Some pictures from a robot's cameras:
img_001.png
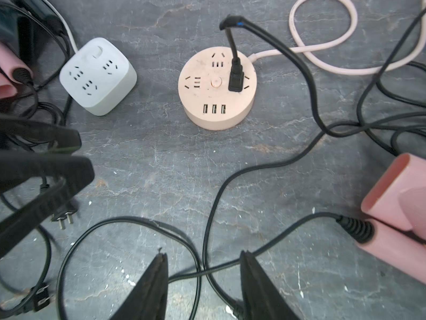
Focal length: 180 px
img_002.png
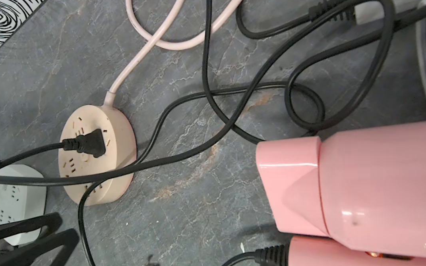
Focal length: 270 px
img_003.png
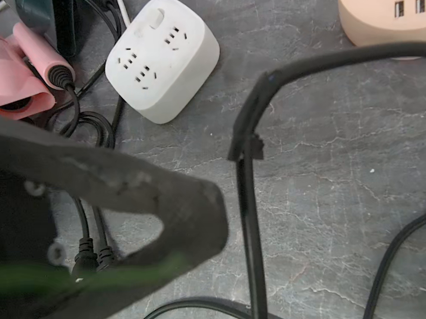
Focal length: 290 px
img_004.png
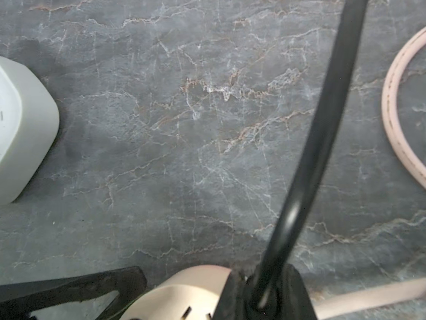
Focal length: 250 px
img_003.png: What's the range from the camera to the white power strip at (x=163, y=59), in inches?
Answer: 11 inches
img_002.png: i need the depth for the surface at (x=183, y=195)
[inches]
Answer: 11 inches
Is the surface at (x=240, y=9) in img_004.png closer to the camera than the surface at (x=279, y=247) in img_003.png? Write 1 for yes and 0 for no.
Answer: 1
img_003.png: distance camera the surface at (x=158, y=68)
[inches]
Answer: 11 inches
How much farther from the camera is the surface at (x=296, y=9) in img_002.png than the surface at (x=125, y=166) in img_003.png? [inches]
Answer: 6 inches
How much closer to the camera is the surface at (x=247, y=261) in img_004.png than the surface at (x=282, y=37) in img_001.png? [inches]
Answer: 5 inches
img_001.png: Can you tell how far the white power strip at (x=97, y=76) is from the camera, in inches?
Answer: 10 inches
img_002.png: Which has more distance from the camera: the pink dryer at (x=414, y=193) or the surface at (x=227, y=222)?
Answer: the surface at (x=227, y=222)
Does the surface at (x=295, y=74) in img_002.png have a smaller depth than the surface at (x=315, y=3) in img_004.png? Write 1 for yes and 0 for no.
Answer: 0
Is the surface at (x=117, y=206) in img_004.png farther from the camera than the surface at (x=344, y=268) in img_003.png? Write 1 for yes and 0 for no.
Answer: 1
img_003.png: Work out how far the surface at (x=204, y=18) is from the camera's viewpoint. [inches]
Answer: 12 inches
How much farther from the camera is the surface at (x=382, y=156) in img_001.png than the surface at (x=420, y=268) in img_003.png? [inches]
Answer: 3 inches
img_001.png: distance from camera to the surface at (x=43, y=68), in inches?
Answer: 12 inches
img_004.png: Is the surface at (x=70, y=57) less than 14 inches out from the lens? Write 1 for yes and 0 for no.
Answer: 1
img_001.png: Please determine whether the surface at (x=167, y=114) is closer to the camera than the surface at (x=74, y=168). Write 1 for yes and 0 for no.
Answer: 0
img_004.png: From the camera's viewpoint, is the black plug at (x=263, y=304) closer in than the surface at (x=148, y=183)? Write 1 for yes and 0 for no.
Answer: 1
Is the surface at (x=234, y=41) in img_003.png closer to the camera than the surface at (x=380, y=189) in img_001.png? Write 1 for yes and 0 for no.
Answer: 0
